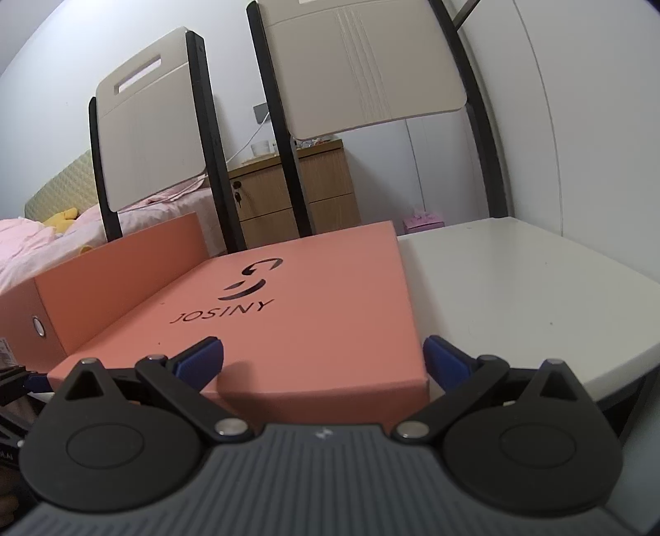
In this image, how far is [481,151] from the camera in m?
0.423

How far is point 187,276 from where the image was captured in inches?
15.76

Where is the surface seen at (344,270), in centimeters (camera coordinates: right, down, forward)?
(1.8, 0.3, 24.0)

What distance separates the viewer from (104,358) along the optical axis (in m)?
0.179

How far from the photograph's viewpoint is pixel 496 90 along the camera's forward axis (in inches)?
13.86

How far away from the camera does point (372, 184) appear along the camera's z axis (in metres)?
1.316

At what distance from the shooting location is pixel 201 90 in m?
0.456

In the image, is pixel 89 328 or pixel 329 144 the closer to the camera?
pixel 89 328

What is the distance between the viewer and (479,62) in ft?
1.202

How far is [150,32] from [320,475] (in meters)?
1.937

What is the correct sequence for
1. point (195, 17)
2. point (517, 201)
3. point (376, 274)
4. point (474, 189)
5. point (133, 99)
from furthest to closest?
point (195, 17), point (474, 189), point (133, 99), point (517, 201), point (376, 274)

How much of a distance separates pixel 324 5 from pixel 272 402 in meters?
0.574

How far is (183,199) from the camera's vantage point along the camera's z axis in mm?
951

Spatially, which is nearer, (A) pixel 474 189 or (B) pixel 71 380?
(B) pixel 71 380

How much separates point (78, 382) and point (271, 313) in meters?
0.133

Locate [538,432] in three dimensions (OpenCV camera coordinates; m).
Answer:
(0.045, 0.034, 0.045)

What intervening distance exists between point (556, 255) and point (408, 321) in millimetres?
225

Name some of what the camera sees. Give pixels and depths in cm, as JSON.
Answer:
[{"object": "white table", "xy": [516, 297], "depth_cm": 20.4}, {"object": "wooden cabinet", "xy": [326, 194], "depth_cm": 92.9}]
